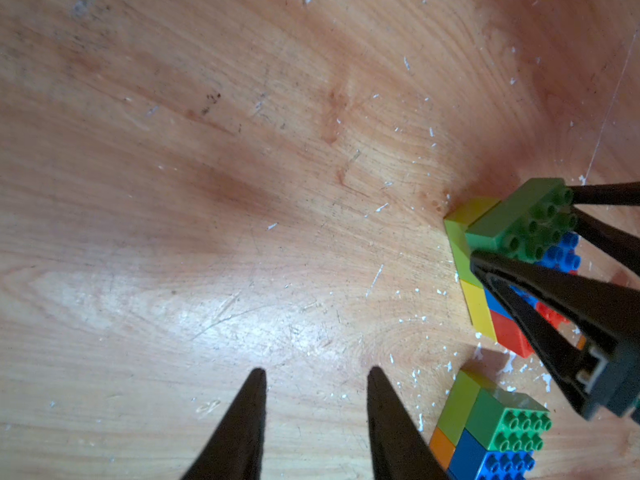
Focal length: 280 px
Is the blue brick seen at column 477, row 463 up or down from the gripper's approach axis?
down

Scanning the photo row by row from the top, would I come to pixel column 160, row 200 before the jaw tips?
yes

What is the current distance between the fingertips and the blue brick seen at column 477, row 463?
183 mm

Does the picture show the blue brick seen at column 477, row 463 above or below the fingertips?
below

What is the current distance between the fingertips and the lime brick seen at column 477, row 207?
151 mm

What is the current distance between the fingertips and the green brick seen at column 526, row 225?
149 mm

